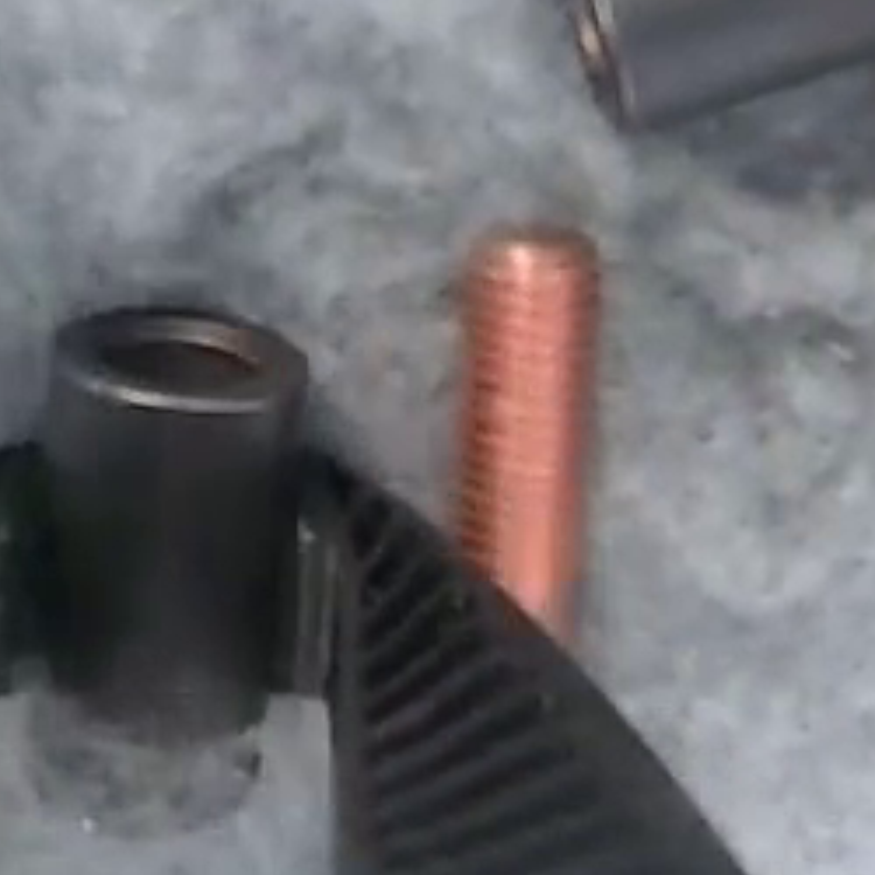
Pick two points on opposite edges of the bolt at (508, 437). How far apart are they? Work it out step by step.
Real size ≈ 1.0 cm
Endpoints: (457, 437), (594, 439)
Apparent size = √((594 - 457)² + (439 - 437)²) = 137 px
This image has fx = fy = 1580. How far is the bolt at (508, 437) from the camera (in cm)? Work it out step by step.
Depth = focal length × real size / apparent size = 1580 × 1.0 / 137 = 11.5 cm
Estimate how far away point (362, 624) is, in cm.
10.6
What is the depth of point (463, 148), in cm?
11.8
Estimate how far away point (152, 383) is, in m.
0.108
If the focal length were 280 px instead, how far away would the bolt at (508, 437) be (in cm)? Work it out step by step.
Depth = focal length × real size / apparent size = 280 × 1.0 / 137 = 2.0 cm
